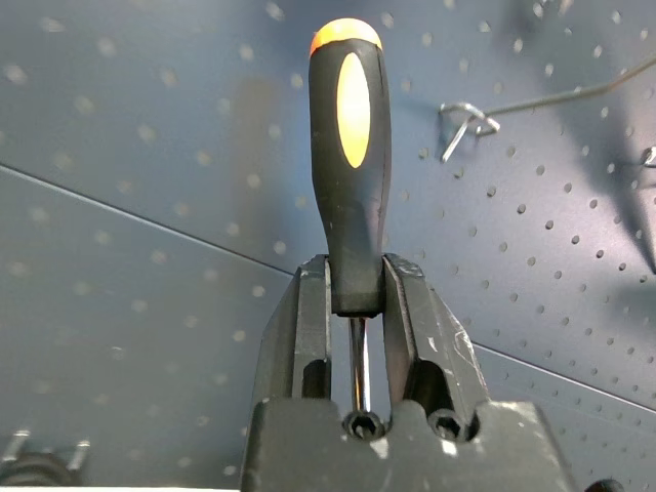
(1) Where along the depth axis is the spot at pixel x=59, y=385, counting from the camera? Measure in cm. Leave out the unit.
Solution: 18.1
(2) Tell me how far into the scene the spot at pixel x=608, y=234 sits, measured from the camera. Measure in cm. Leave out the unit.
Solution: 25.5
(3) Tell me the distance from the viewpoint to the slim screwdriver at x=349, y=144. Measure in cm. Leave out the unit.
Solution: 12.2
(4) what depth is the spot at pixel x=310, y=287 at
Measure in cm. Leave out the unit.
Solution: 10.6
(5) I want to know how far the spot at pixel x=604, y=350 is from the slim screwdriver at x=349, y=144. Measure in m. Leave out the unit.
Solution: 0.265
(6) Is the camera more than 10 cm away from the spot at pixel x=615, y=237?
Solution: yes
